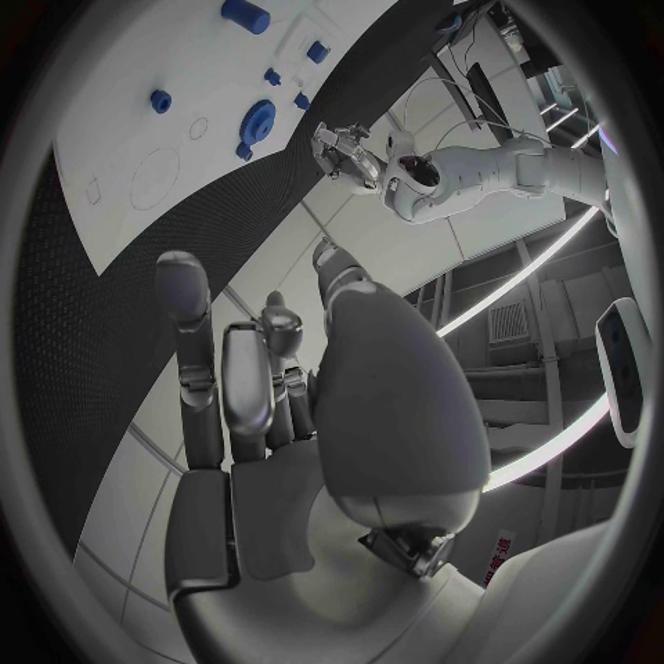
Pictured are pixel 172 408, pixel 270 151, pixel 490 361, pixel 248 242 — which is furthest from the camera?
pixel 490 361

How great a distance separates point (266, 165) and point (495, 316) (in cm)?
327.4

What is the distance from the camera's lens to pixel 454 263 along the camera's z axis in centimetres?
141.3

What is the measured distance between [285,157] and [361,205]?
1.354 metres

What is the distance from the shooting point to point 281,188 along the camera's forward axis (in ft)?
1.895

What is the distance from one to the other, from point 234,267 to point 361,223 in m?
1.265

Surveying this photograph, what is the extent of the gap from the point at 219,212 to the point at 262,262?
113.5cm

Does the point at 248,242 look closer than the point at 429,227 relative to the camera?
Yes

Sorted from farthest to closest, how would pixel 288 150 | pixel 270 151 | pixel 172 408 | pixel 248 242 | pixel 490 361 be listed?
1. pixel 490 361
2. pixel 172 408
3. pixel 248 242
4. pixel 288 150
5. pixel 270 151

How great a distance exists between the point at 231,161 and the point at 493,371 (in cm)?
299.6

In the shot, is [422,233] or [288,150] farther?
[422,233]

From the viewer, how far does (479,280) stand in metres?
3.325

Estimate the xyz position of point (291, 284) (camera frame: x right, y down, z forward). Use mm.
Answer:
(-302, -324, 1539)

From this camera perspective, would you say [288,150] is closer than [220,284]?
Yes

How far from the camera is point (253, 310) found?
1397 mm

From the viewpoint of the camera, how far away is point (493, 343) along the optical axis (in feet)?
6.774

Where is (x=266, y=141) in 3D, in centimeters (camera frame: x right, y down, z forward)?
(-10.8, -27.2, 25.7)

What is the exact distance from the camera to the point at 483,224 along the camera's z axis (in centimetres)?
117.2

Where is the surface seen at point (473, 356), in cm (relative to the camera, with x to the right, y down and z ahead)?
(230.9, 30.1, 241.3)

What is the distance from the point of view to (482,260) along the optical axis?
3.412 meters

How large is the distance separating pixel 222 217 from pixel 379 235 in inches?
60.65

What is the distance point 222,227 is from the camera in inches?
14.96

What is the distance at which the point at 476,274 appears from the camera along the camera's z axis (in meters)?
3.471
